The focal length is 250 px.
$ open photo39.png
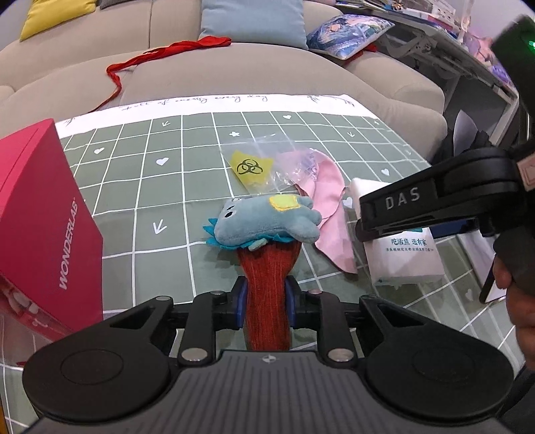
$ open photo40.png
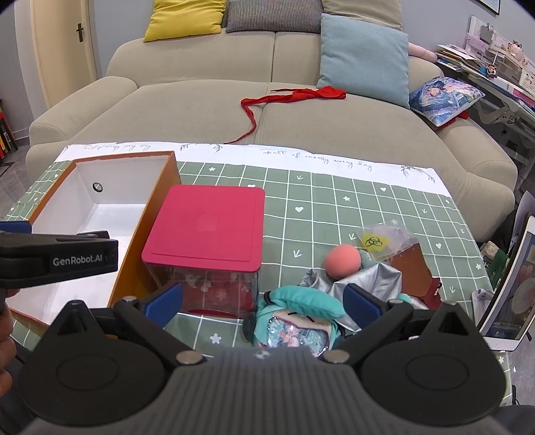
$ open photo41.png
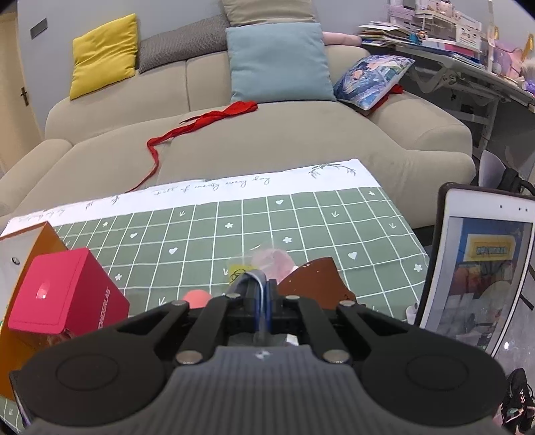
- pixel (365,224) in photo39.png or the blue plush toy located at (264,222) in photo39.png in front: Pixel (365,224) in photo39.png
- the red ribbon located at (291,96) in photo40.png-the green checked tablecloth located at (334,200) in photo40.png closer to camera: The green checked tablecloth
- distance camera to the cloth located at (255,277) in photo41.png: 129 mm
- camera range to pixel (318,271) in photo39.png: 192 mm
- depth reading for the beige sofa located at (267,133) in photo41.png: 685 mm
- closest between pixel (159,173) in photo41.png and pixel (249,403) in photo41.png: Pixel (249,403) in photo41.png
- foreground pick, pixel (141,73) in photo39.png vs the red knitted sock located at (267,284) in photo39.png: The red knitted sock located at (267,284) in photo39.png
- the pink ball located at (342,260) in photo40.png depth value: 317 mm
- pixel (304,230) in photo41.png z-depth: 401 mm
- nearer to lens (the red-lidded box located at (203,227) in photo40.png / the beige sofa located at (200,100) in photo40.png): The red-lidded box
